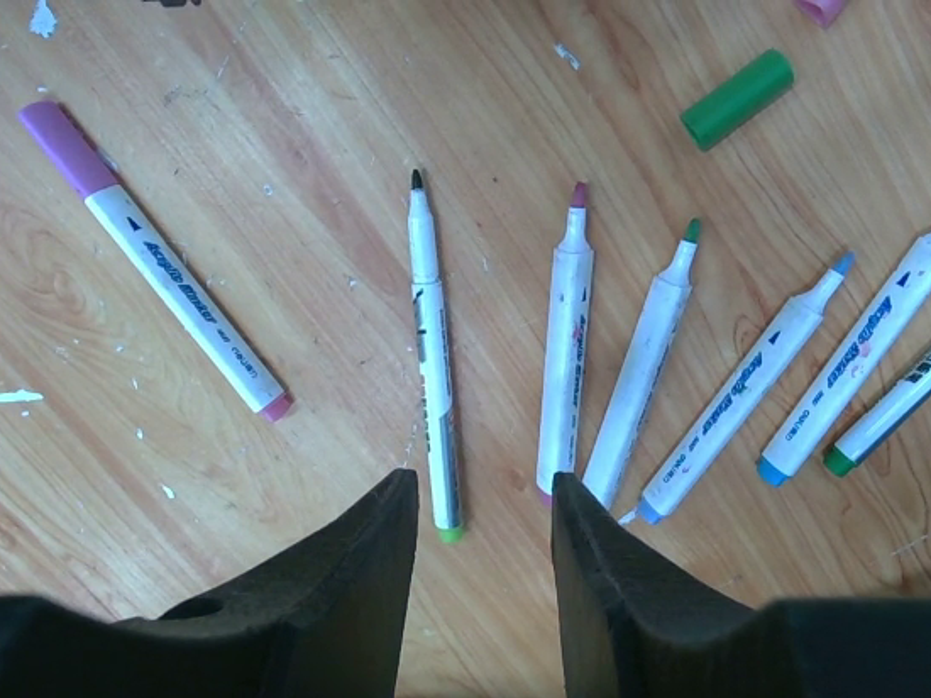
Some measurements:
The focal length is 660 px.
**Question:** Given the pen barrel @ (115, 210) and the green cap @ (765, 77), return the one farther from the camera.
**Answer:** the pen barrel

**Question:** What is the Euclidean distance between the green cap @ (765, 77) and the pen barrel @ (115, 210)? Round it.
**Answer:** about 8in

